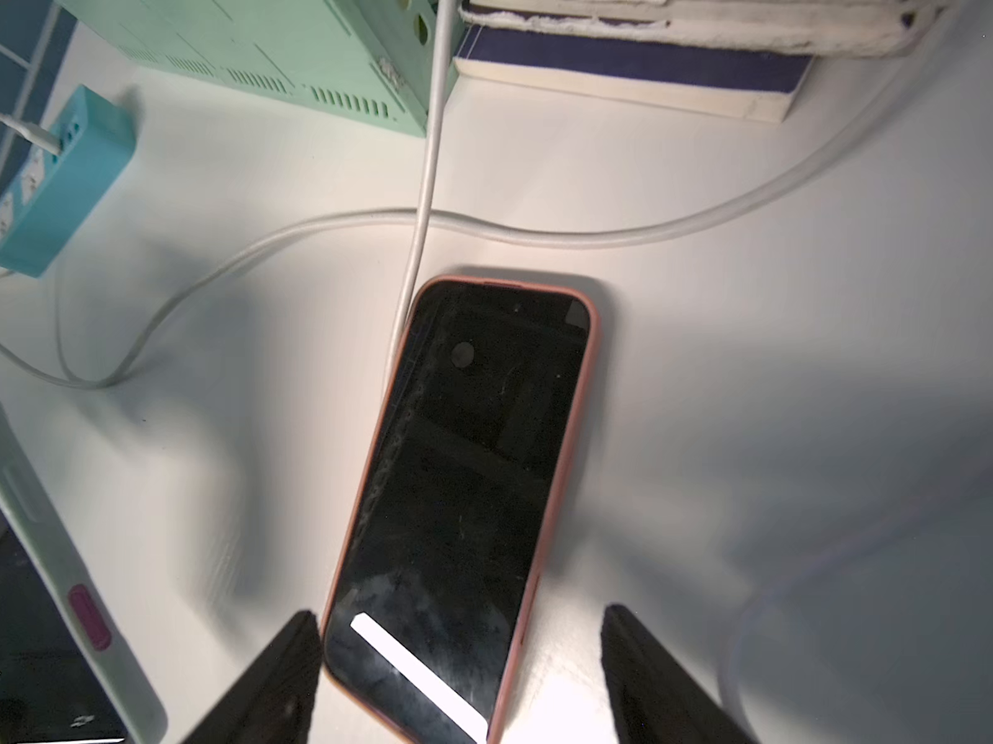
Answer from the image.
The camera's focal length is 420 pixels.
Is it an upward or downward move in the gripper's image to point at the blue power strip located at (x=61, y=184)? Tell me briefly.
Up, in its own frame.
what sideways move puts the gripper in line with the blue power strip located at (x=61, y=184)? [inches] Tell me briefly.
Something like 11.5 in to the left.
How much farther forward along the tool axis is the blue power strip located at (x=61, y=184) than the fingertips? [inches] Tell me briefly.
Still 10.9 in.
